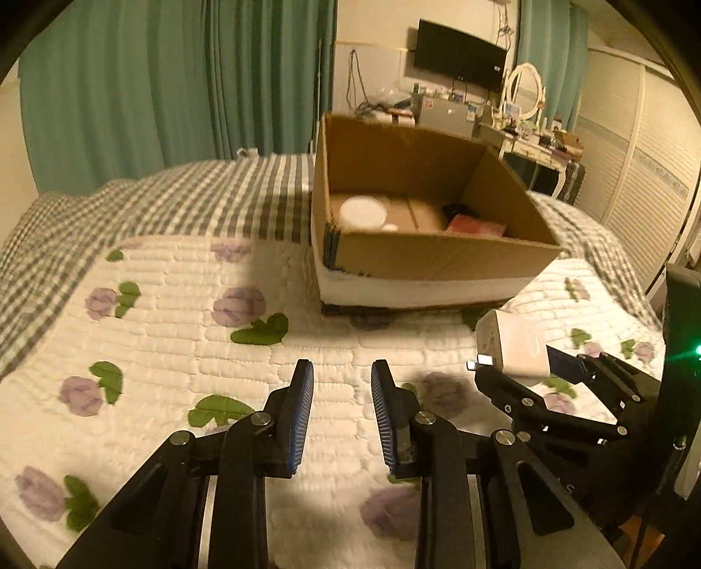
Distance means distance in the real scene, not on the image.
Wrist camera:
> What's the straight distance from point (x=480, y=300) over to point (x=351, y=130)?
Point (x=480, y=300) and point (x=351, y=130) are 22.5 centimetres apart.
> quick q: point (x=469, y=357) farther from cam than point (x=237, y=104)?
Nope
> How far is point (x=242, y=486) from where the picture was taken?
Along the camera's viewing axis, point (x=242, y=486) is 4.6 centimetres out.
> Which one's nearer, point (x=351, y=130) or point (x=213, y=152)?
Checking point (x=351, y=130) against point (x=213, y=152), the one with less depth is point (x=351, y=130).
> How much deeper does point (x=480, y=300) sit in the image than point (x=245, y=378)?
The additional distance from the camera to point (x=480, y=300), beyond point (x=245, y=378), is 4.9 centimetres.
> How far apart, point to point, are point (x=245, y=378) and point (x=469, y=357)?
The distance of point (x=245, y=378) from point (x=469, y=357) is about 19.4 centimetres.
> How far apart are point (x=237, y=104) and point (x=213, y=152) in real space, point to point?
Point (x=237, y=104) and point (x=213, y=152) sit about 42.4 centimetres from each other.
